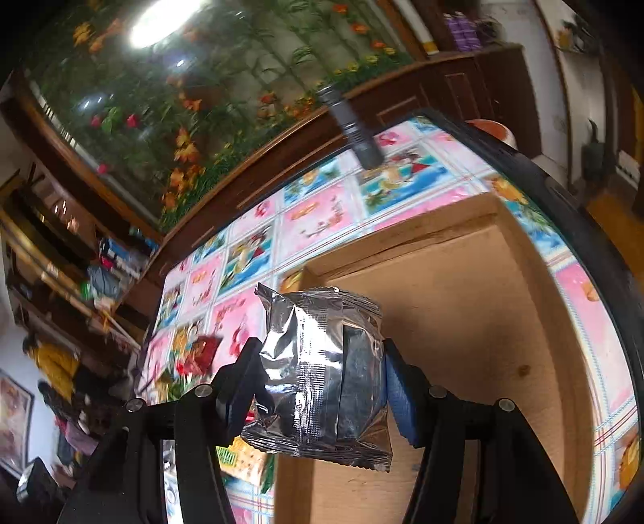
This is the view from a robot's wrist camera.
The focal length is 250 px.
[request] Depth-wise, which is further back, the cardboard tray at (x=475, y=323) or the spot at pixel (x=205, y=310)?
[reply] spot at pixel (x=205, y=310)
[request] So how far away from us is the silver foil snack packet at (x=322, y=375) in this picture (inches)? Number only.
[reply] 3.7
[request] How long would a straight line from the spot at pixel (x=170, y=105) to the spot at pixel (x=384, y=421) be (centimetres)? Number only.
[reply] 139.4
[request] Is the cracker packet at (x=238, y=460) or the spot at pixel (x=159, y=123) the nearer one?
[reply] cracker packet at (x=238, y=460)
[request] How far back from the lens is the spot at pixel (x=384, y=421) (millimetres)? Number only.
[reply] 90
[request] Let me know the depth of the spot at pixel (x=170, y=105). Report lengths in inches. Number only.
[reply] 32.5
